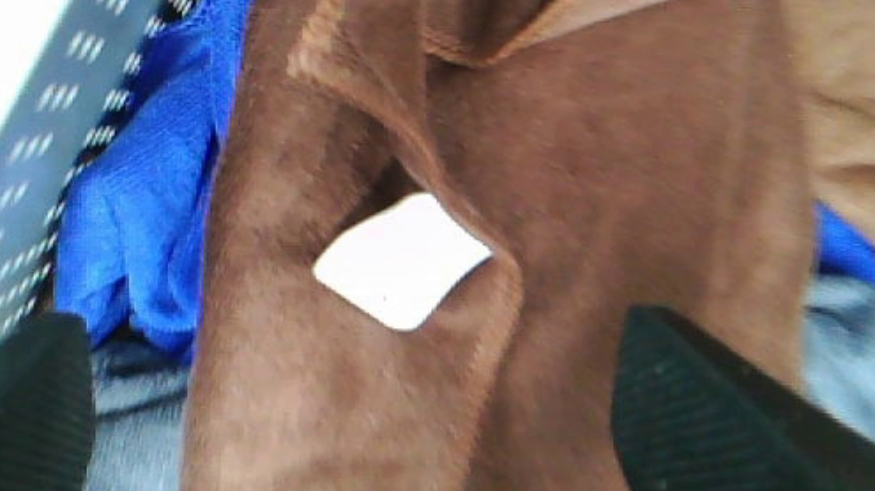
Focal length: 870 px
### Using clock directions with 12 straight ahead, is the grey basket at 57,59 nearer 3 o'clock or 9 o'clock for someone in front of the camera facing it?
3 o'clock.

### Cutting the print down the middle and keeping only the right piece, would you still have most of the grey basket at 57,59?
No.

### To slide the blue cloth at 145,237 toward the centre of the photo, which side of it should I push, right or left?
Left.

